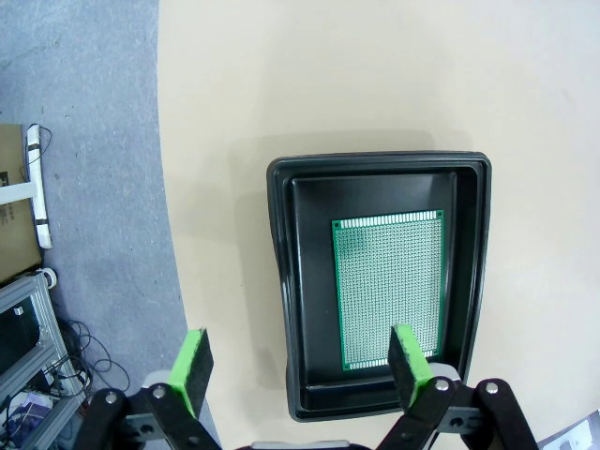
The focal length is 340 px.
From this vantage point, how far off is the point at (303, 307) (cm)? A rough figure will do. 23 centimetres.
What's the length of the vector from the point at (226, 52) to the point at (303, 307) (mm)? 180 millimetres.
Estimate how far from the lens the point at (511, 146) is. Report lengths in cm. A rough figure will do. 21 centimetres.
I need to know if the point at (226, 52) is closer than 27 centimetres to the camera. Yes.
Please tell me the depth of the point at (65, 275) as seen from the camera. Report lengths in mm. 1103 millimetres.
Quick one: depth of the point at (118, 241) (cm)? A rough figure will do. 107 centimetres.
